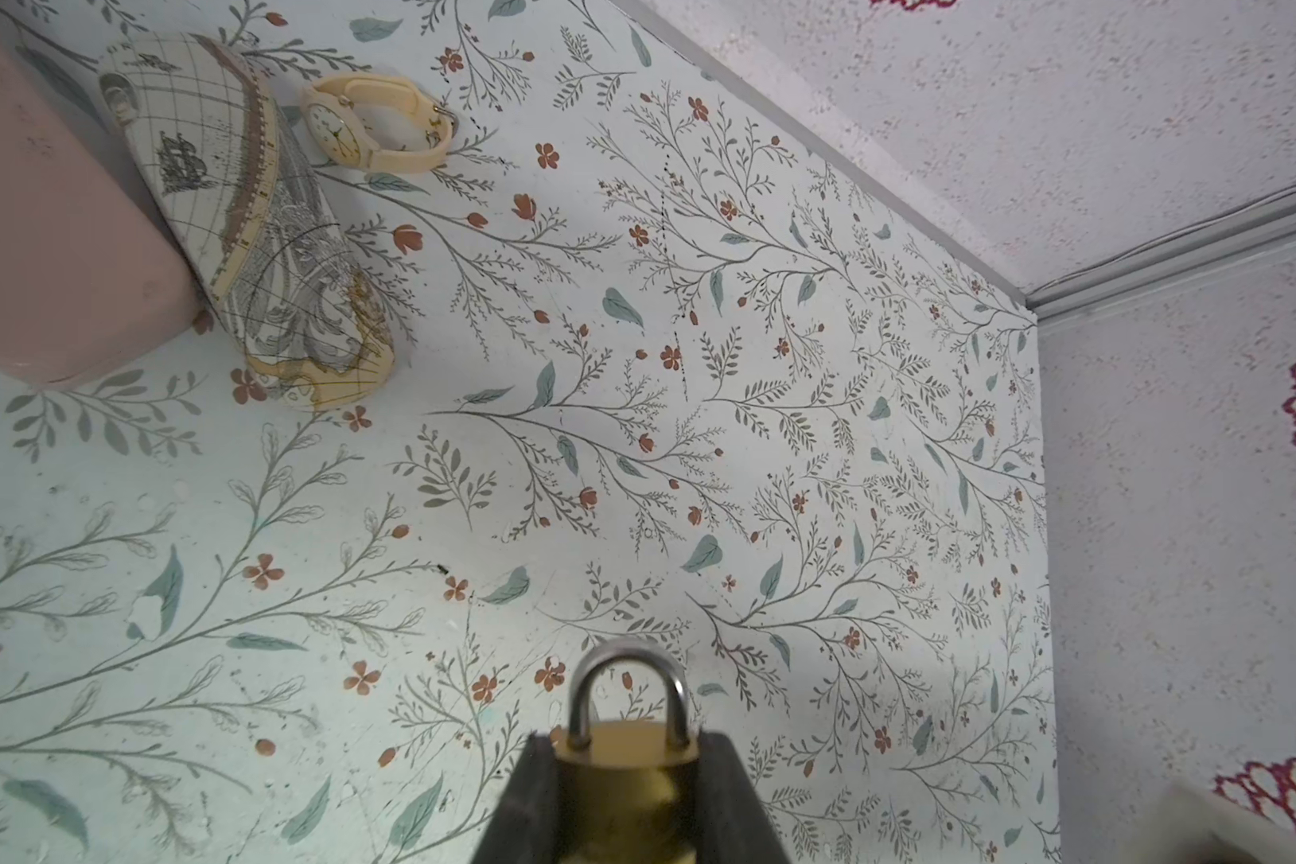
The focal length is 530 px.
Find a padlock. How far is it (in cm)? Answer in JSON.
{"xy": [626, 761], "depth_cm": 8.3}
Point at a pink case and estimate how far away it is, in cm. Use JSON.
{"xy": [48, 271], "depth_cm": 19.3}
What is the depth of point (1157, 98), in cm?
44.3
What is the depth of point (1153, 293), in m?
0.59
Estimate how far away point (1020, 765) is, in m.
0.49
